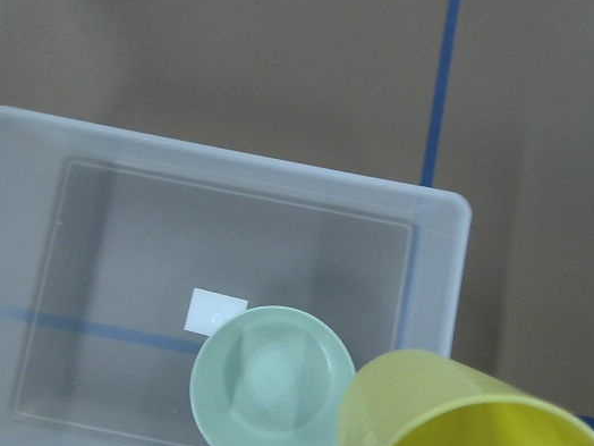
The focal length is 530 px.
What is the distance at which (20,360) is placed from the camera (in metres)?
0.429

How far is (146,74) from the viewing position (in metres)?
0.445

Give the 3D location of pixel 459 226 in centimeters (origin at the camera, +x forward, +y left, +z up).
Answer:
(34.0, -10.6, -0.2)

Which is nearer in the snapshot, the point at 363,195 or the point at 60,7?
the point at 363,195

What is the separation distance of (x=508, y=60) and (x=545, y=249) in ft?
0.535

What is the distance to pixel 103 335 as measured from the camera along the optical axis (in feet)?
1.411

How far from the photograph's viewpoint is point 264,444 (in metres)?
0.409

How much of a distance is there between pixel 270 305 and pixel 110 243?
14.0 cm

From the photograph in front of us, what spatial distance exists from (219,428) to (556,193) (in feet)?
1.086

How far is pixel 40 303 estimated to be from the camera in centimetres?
43.2

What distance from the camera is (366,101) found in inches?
17.46

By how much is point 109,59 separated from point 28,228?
0.154 metres

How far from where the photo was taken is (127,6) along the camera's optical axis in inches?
17.72

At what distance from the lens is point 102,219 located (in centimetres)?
43.6

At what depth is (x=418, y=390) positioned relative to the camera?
6.58 inches

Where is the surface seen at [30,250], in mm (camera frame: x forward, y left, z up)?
(425, 213, -22)

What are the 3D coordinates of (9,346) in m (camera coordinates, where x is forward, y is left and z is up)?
(0.420, 0.226, -0.097)

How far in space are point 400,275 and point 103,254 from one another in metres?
0.244

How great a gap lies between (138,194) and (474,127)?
28.6 centimetres

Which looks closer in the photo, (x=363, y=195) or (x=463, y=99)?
(x=363, y=195)
